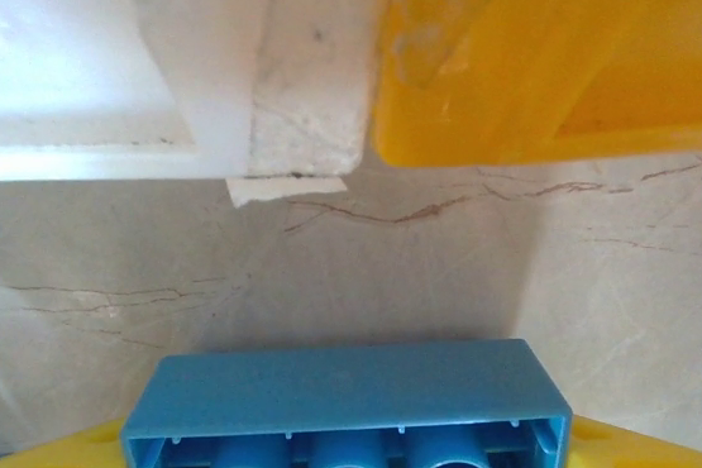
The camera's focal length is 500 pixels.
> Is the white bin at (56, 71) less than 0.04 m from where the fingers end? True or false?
false
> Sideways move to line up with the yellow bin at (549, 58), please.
From here, 1.3 cm right.
